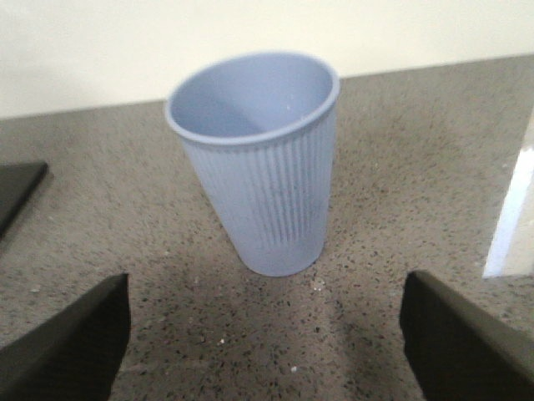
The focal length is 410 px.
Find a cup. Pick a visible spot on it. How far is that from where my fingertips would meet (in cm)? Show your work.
Where the fingertips would meet: at (272, 302), depth ≈ 11.7 cm
Cup: at (258, 167), depth ≈ 17.2 cm
Ahead = object depth - fingertip depth = 17.2 - 11.7 = 5.5 cm
Right of the fingertips ≈ -0.6 cm
Down from the fingertips ≈ -4.2 cm
Total distance = √(ahead² + right² + down²) = √(5.5² + (-0.6)² + (-4.2)²) = 6.9 cm
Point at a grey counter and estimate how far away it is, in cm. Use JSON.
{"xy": [401, 167], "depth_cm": 30.0}
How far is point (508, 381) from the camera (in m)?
0.07
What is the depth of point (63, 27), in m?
0.40
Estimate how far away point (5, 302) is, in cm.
26.0
